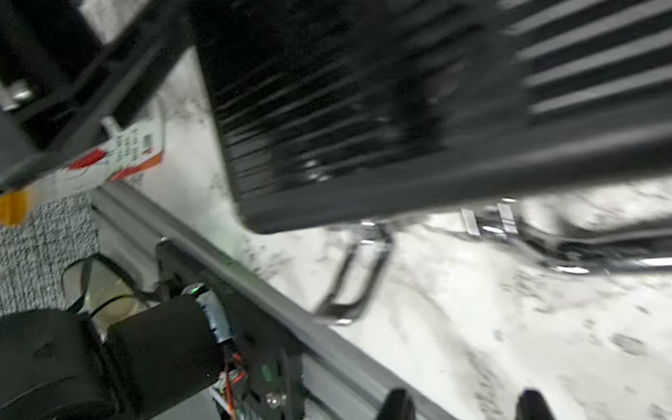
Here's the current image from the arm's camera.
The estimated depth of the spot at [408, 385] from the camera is 269 millimeters.
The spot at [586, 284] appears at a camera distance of 168 millimeters.
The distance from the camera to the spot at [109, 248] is 654 millimeters.
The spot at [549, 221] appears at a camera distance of 173 millimeters.
